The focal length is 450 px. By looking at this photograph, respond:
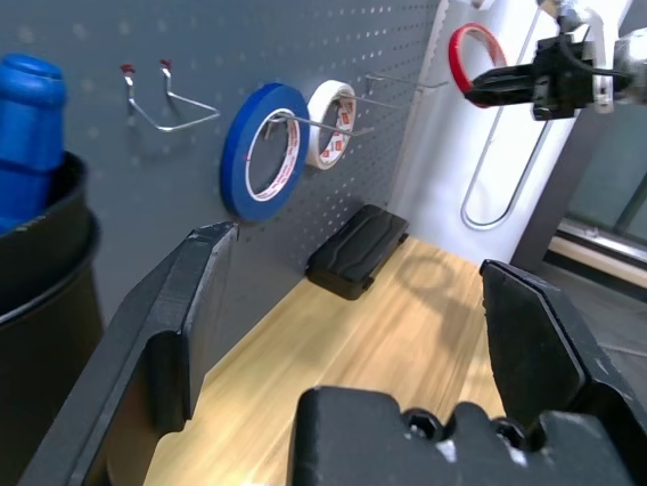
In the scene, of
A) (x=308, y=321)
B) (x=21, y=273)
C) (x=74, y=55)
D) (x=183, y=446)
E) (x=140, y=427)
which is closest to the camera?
(x=140, y=427)

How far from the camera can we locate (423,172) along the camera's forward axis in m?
0.977

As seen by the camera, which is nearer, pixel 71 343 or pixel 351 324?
pixel 71 343

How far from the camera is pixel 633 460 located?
0.069 meters

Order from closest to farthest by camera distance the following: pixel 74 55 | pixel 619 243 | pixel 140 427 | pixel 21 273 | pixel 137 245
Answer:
1. pixel 140 427
2. pixel 21 273
3. pixel 74 55
4. pixel 137 245
5. pixel 619 243

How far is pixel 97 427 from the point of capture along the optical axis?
0.062 metres

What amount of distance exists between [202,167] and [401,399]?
31.1cm

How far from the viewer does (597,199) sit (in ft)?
5.936

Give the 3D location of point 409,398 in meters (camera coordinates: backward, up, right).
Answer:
(-0.471, -0.163, 0.089)

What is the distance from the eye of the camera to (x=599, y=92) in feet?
1.138

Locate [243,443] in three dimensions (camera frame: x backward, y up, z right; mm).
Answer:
(-409, -180, -73)

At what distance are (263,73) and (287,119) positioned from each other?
0.043 meters

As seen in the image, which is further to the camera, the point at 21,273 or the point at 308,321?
the point at 308,321

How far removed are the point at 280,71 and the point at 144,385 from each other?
33.3cm

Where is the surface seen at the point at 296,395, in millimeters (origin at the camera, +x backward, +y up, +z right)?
(-459, -154, -28)

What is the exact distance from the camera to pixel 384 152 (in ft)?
2.318

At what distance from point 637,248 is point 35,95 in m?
2.146

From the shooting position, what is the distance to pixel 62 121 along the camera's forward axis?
0.139m

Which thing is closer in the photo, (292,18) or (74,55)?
(74,55)

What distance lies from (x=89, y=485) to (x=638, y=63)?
1.396 ft

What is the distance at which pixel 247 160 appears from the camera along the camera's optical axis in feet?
1.137

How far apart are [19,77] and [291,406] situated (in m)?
0.384

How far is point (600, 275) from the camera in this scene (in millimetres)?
1807
